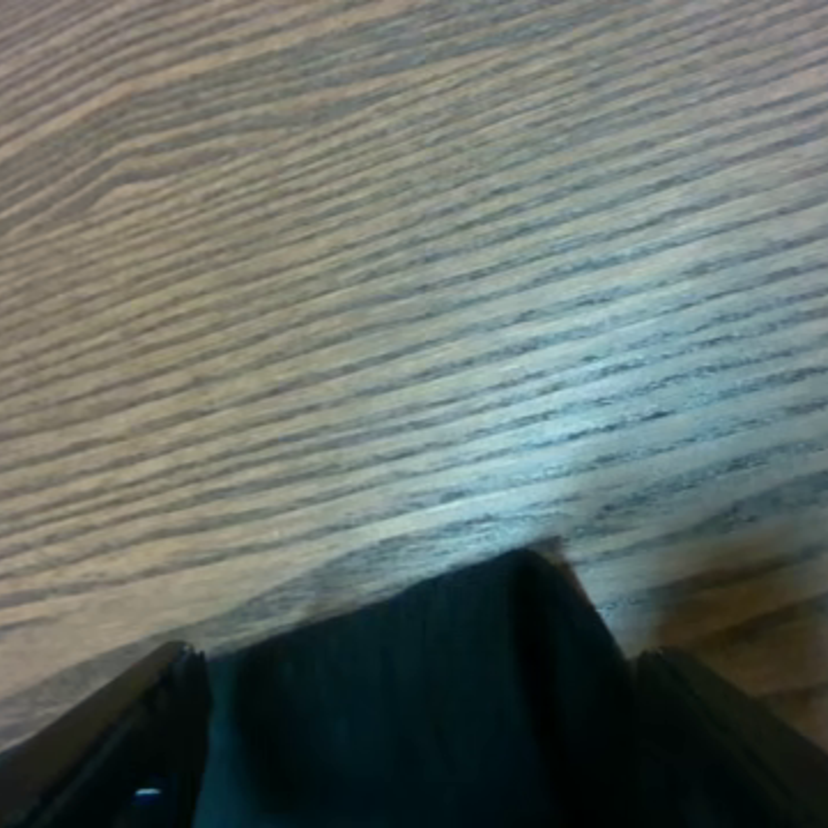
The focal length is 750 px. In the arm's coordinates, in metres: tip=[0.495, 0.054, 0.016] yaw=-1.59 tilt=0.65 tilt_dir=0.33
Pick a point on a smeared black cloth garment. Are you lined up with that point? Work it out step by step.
Smeared black cloth garment: pixel (454, 709)
Spot straight below the gripper: (452, 661)
Offset right in the image ≈ 0.000 m
Offset up in the image ≈ -0.007 m
Image right, in the arm's axes = (cos(yaw), sin(yaw)) = (cos(-1.59), sin(-1.59)) = (-0.019, -1.000)
Image up, in the arm's axes = (-sin(yaw), cos(yaw)) = (1.000, -0.019)
Move = offset right · image right + offset up · image up = 0.000 · (-0.019, -1.000) + (-0.007) · (1.000, -0.019) = (-0.007, 0.000) m
New position = tip + move = (0.495, 0.054) + (-0.007, 0.000) = (0.488, 0.054) m
Distance to move = √((-0.007)² + 0.000²) = 0.007 m
Lined up (within 0.02 m)? 0.007 < 0.02, so yes
